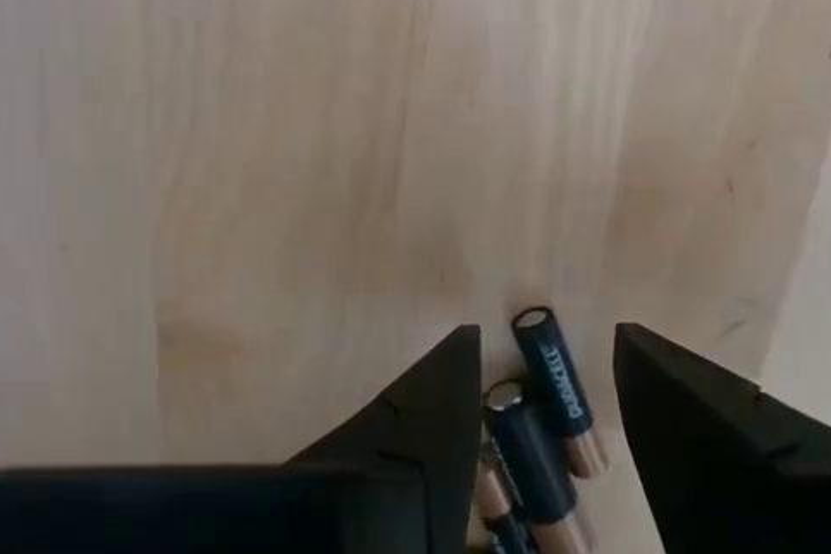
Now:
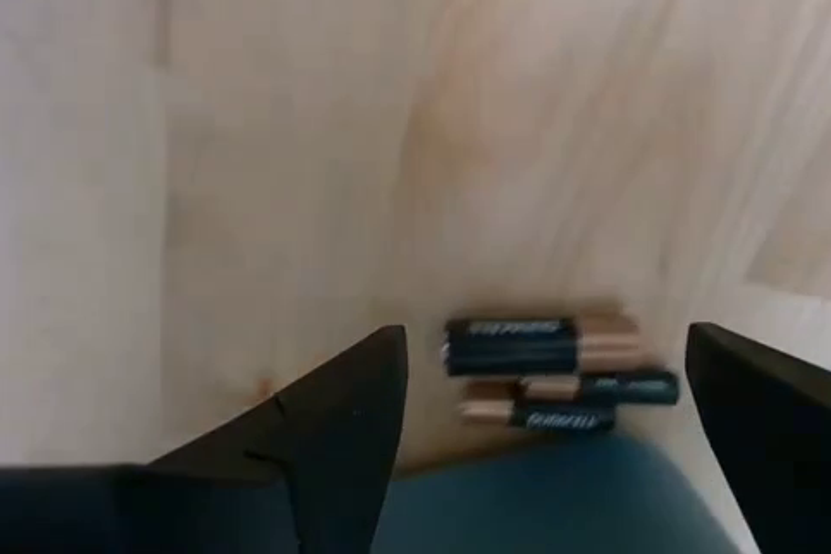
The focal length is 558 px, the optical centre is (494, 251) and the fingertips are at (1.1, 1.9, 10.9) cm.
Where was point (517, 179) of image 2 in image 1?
[289, 364]
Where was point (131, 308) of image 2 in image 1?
out of view
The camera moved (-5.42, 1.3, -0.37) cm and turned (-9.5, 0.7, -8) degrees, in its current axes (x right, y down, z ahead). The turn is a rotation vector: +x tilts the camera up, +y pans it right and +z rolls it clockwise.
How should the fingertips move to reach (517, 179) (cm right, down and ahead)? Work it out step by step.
In image 1: (289, 364)
Lens distortion: small
With the camera's turn undone = (289, 364) rotated by (9.5, -0.7, 8) degrees = (277, 241)
Shift in x = 277 − 517 = -240 px
Pixels from centre = 277 − 494 = -217 px
Depth = (focal length × move right − pixels from centre × move ahead) / shift = (558 × (-5.42) − (-217) × (-0.37)) / (-240) = (-3024.36 − 80.29) / (-240) = -3104.65 / (-240) = 12.9 cm
Right of the camera = (x − centre x) × depth / focal length = (517 − 494) × 12.9 / 558 = 0.5 cm
Down from the camera = (y − centre y) × depth / focal length = (179 − 251) × 12.9 / 558 = -1.7 cm
From the fingertips = (right, down, depth) − fingertips = (0.5, -1.7, 12.9) − (1.1, 1.9, 10.9) = (-0.6, -3.6, 2.0) cm
Between the fingers? no
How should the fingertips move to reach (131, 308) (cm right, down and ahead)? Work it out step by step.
In image 1: out of view, so can't triangulate
Depth by eye ≈ 13.2 cm
Right of the camera = (x − centre x) × depth / focal length = (131 − 494) × 13.2 / 558 = -8.6 cm
Down from the camera = (y − centre y) × depth / focal length = (308 − 251) × 13.2 / 558 = 1.3 cm
From the fingertips = (right, down, depth) − fingertips = (-8.6, 1.3, 13.2) − (1.1, 1.9, 10.9) = (-9.7, -0.6, 2.3) cm
Between the fingers? no
